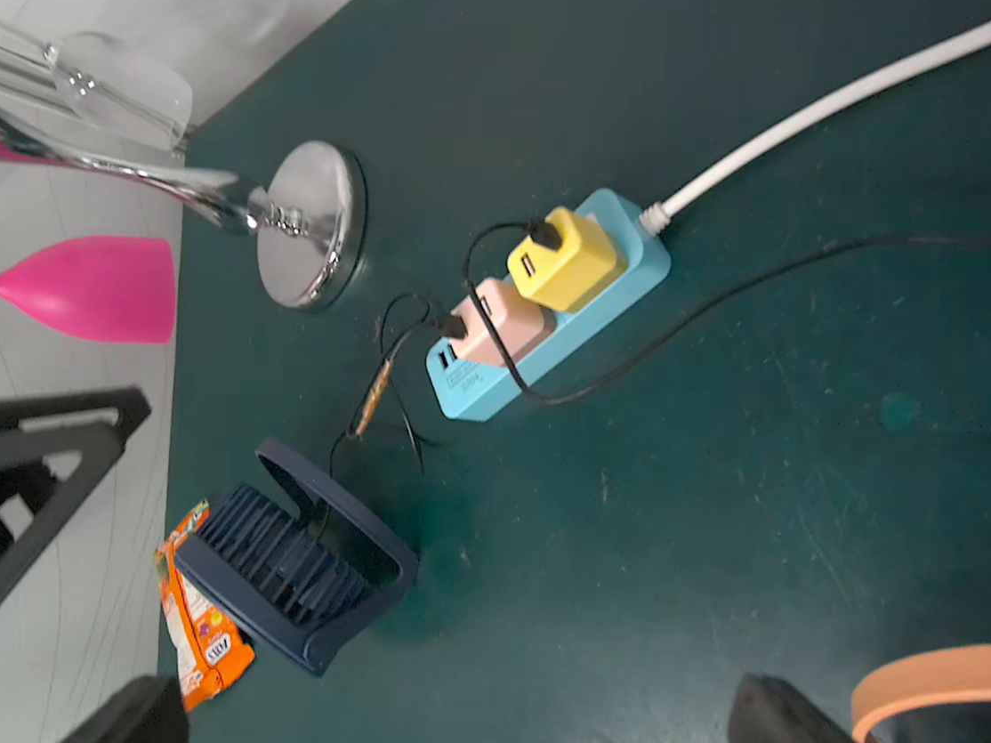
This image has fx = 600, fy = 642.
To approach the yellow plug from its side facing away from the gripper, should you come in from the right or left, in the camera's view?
right
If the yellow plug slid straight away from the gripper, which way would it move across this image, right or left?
right
